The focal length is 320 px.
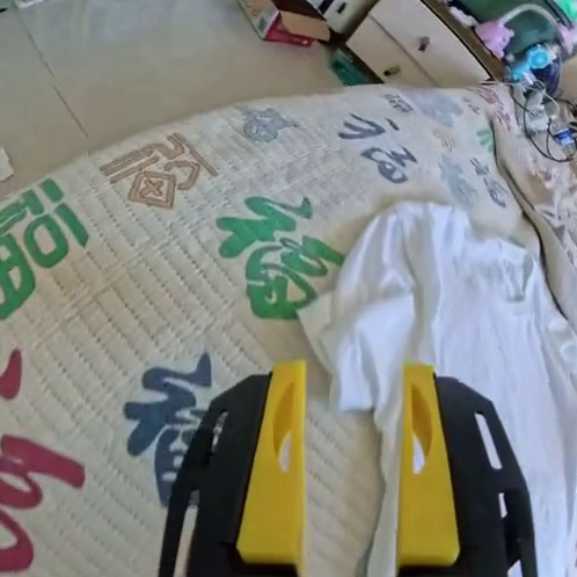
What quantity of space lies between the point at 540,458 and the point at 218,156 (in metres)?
0.60

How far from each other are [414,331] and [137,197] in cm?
28.8

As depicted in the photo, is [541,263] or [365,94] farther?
[541,263]

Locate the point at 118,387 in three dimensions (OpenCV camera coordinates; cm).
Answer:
(-11.5, 5.9, 19.6)

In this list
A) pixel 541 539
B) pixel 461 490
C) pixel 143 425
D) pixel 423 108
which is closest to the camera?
pixel 461 490

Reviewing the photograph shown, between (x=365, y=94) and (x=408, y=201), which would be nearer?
(x=408, y=201)

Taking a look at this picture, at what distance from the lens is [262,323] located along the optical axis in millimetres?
258

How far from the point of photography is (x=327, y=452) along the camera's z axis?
229mm

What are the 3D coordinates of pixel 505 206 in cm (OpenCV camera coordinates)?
(42.3, -18.5, 55.4)

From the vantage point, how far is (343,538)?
0.20m

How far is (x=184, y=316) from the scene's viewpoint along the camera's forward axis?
23.5 centimetres

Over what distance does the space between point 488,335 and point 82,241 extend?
45.5cm

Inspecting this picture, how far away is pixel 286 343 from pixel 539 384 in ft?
1.51

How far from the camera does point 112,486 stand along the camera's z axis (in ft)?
0.55

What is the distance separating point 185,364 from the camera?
223 mm

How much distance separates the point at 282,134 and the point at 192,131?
0.10 meters

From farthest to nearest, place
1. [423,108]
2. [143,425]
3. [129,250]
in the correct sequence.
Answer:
[423,108]
[129,250]
[143,425]

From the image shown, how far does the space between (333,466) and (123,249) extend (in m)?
0.23

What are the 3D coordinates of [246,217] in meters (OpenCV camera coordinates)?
(-0.038, -0.063, 0.289)

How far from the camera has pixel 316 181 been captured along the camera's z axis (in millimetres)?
343

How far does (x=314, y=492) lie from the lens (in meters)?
0.21

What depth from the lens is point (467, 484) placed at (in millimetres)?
58
